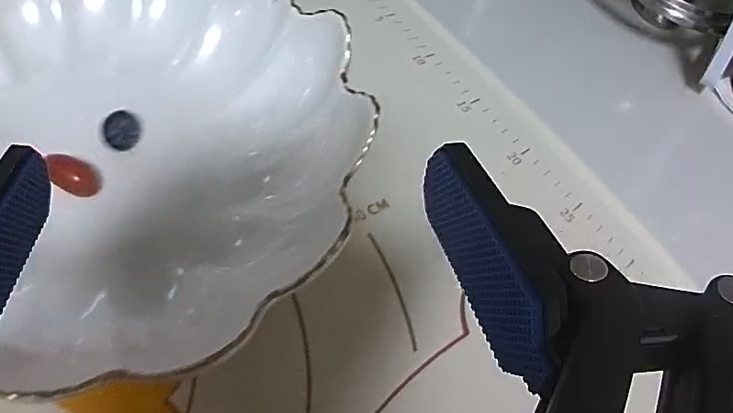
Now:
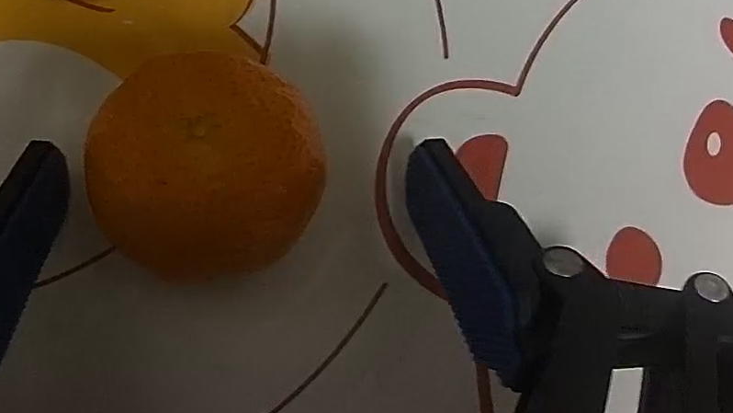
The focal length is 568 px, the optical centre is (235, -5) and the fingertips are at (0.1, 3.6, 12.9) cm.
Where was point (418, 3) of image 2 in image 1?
[294, 380]
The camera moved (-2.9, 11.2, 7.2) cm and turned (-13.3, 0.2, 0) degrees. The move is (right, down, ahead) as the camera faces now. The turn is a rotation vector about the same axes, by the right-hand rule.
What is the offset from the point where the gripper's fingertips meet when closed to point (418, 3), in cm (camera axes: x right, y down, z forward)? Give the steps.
Same point in image 1: (294, 380)
Lens distortion: too large to triangulate
Estimated depth ~ 16.1 cm
Right of the camera ~ 5.4 cm
Down from the camera ~ 0.2 cm
From the fingertips = (right, down, depth) - fingertips = (5.4, 0.2, 16.1) - (0.1, 3.6, 12.9) = (5.3, -3.4, 3.2) cm
Between the fingers? no
